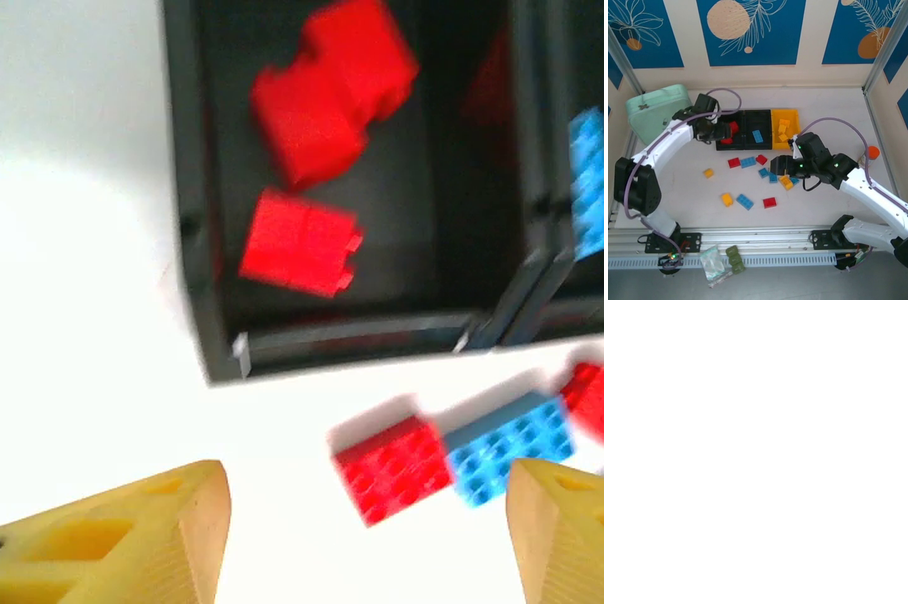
1. is the gripper right of the containers @ [335, 344]
Yep
2. remaining fingertip advance to the containers @ [335, 344]? Tell me briefly.
The containers @ [335, 344]: 0.096 m.
